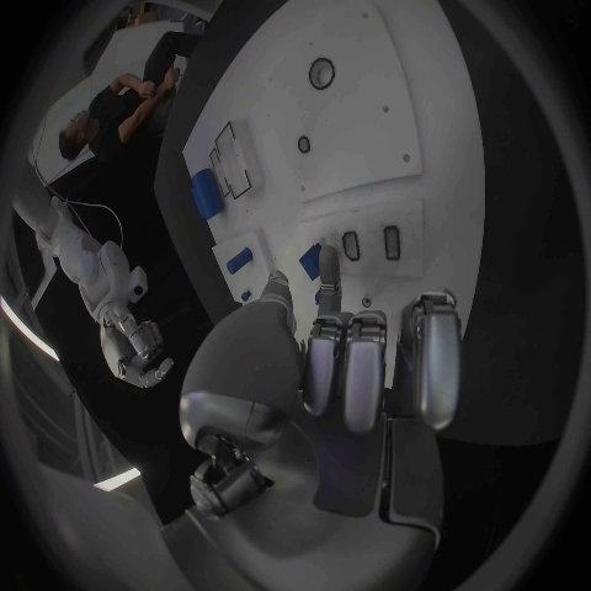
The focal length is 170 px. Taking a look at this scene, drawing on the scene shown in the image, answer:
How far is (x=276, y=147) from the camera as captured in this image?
0.482 ft

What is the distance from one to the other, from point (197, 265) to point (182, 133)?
12.64 inches

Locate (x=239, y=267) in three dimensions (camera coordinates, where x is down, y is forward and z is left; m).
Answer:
(-0.032, 0.225, 0.082)

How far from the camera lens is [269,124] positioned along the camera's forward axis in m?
0.136

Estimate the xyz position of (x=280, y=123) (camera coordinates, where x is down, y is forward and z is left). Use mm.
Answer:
(-132, 128, 17)

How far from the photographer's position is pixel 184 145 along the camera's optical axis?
239 mm

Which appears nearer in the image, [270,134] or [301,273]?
[270,134]

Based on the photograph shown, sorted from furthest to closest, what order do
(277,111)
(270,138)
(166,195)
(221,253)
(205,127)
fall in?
(166,195) → (221,253) → (205,127) → (270,138) → (277,111)

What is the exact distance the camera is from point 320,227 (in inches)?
6.24

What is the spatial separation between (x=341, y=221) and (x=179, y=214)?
47.3 centimetres

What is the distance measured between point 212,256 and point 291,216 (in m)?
0.280

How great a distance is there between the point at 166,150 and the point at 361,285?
1.601 ft

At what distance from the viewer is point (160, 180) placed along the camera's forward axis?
368 mm

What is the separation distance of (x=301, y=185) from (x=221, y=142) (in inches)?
4.54

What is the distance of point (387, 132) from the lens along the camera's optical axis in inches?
3.36

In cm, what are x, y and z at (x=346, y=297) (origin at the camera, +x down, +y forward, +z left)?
(0.1, 19.4, -5.7)

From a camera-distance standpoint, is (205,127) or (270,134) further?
(205,127)

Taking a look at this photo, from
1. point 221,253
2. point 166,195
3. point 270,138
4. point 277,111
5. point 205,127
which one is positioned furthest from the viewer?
point 166,195

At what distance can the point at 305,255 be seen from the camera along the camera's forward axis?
0.527 feet

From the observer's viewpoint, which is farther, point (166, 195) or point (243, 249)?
point (166, 195)

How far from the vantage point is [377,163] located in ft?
0.331

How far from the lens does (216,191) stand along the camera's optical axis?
0.223 m

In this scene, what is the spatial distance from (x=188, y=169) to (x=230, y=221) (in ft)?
0.466
